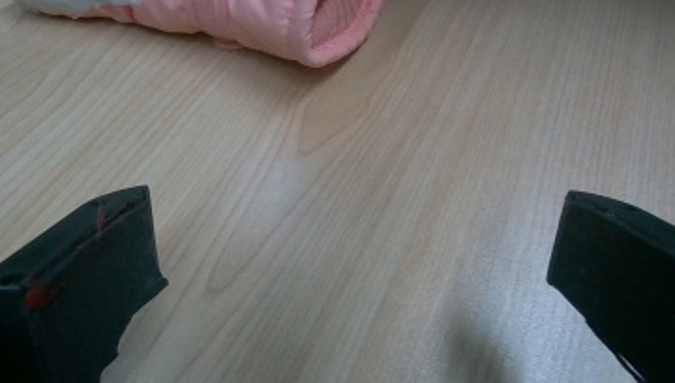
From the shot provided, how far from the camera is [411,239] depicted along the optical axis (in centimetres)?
13.0

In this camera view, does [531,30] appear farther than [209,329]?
Yes

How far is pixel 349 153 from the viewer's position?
150mm

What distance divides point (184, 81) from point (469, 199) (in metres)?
0.127

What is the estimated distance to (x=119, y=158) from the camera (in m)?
0.151

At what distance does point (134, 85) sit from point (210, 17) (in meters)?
0.045

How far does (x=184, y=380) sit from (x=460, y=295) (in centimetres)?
8.1

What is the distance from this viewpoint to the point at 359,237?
5.15 inches

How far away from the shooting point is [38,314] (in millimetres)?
55

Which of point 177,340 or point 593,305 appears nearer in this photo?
point 593,305

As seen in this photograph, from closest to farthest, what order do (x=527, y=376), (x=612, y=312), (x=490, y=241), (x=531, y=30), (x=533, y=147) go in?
(x=612, y=312) → (x=527, y=376) → (x=490, y=241) → (x=533, y=147) → (x=531, y=30)

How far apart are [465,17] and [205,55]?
12.3 cm

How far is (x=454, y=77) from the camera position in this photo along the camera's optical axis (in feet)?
0.561

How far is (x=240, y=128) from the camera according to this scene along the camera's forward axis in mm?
158

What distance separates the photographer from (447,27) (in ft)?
0.624

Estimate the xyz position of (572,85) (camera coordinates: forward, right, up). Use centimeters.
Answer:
(16.7, 9.4, 4.2)

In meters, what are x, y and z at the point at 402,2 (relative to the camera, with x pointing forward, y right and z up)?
(0.202, 0.032, 0.093)

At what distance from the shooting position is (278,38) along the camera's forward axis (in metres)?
0.155

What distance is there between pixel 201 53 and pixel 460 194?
130 millimetres

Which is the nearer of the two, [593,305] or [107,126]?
[593,305]

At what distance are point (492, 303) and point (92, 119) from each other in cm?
16.4

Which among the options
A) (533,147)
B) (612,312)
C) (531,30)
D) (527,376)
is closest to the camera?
(612,312)

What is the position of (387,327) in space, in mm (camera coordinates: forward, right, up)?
(115, 14, -38)
